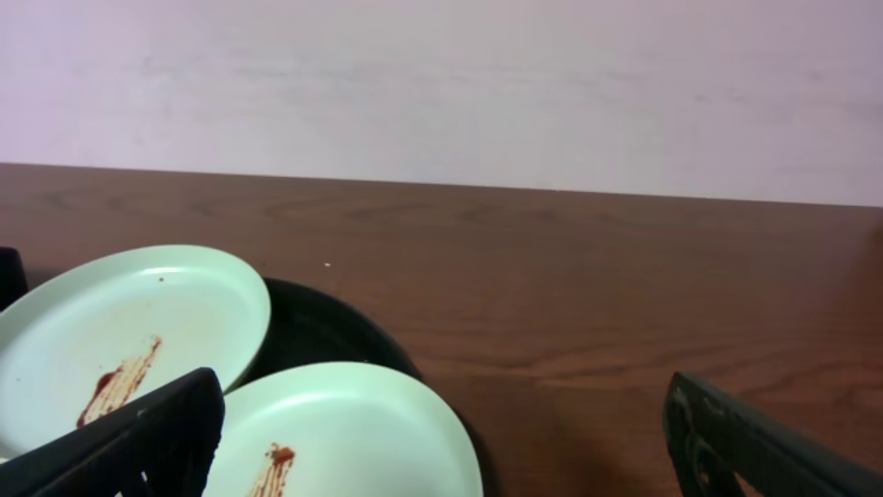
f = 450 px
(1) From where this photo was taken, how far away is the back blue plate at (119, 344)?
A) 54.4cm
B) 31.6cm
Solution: B) 31.6cm
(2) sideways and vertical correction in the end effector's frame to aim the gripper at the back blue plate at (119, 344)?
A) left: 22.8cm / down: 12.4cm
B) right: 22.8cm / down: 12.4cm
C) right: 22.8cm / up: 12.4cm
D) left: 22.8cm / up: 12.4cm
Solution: A) left: 22.8cm / down: 12.4cm
